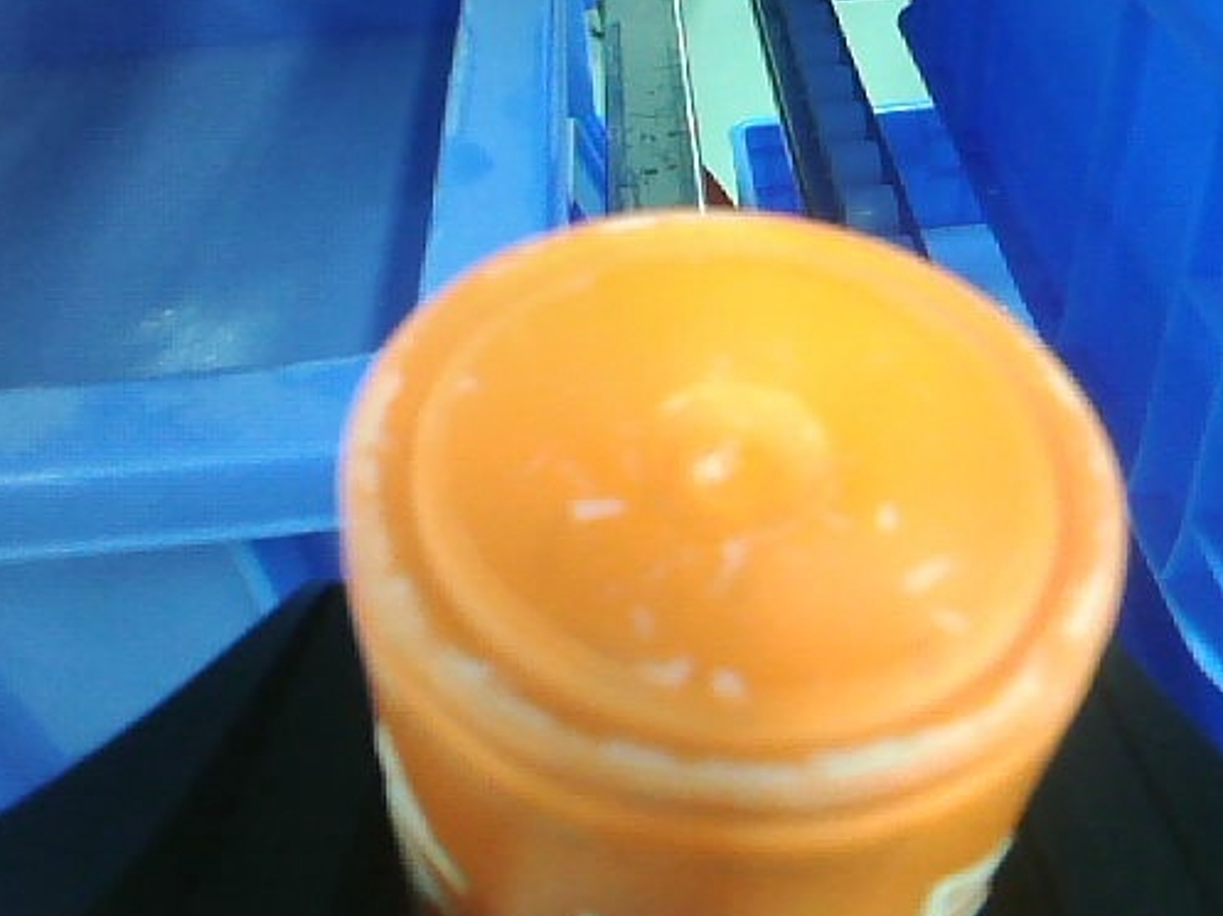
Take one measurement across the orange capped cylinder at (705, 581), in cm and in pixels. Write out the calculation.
Physical size ≈ 4.8 cm
Edge pixels: (345, 581), (1123, 581)
Apparent size = 1123 - 345 = 778 px
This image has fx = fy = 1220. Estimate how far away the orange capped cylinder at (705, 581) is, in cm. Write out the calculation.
Depth = focal length × physical size / apparent size = 1220 × 4.8 / 778 = 7.5 cm
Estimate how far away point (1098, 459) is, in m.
0.08
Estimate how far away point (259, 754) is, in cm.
8.1
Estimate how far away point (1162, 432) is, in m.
0.31
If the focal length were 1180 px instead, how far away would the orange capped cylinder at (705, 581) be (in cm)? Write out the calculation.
Depth = focal length × physical size / apparent size = 1180 × 4.8 / 778 = 7.3 cm
